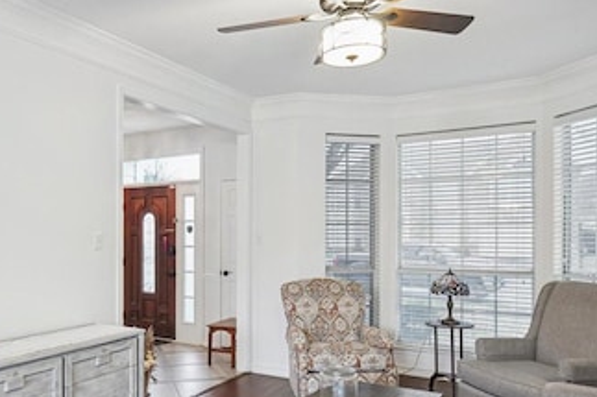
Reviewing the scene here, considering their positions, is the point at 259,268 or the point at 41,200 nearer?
the point at 41,200

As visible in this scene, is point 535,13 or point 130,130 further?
point 130,130

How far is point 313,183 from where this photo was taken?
5601 millimetres

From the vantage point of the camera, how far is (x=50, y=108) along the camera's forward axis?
3.35 meters

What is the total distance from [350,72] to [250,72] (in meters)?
0.84

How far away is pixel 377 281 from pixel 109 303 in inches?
115

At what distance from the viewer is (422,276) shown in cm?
577

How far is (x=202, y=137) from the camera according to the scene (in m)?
6.76

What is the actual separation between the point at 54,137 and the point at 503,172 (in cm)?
399

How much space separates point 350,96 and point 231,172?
1676 millimetres

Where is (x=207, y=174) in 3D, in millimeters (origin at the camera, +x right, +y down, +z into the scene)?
(-1095, -279, 6722)

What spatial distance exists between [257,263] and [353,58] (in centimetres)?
323

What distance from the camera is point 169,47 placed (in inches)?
158

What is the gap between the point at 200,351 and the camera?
643 cm

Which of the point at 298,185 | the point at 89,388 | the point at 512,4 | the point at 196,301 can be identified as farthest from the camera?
the point at 196,301

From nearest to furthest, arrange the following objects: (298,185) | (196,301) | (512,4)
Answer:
(512,4) → (298,185) → (196,301)

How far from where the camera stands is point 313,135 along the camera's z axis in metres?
5.64

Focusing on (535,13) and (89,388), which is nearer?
(89,388)

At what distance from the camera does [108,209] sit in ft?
12.3

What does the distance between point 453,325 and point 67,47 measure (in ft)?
12.0

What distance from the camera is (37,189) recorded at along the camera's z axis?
3224mm

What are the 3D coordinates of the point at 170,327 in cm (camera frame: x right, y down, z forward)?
(-161, 162, 692)

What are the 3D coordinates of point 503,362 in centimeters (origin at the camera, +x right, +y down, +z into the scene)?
(141, 116, 418)
